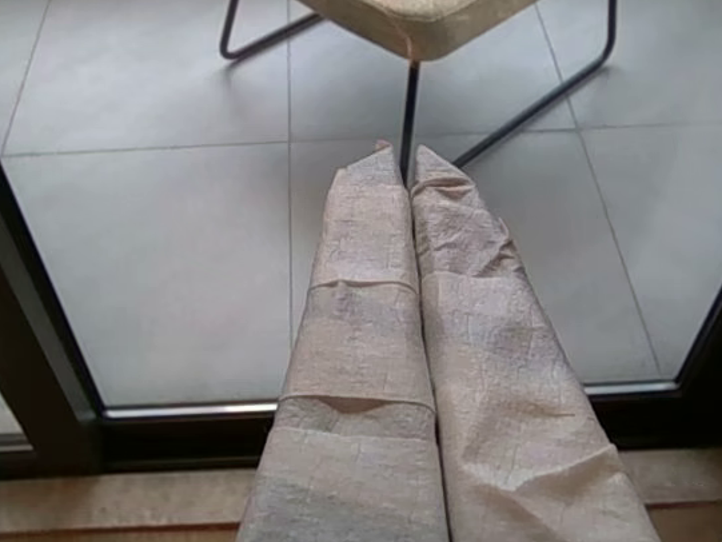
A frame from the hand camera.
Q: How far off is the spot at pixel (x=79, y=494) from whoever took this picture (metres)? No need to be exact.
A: Estimated at 1.16 metres.
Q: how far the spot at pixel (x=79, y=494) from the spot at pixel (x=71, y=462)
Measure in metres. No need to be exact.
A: I'd say 0.05 metres.
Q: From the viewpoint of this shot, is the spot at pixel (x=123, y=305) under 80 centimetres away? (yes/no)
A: no
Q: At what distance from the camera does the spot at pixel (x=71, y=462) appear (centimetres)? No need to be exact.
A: The depth is 113 centimetres.
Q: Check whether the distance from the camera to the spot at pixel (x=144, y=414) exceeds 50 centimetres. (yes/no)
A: yes
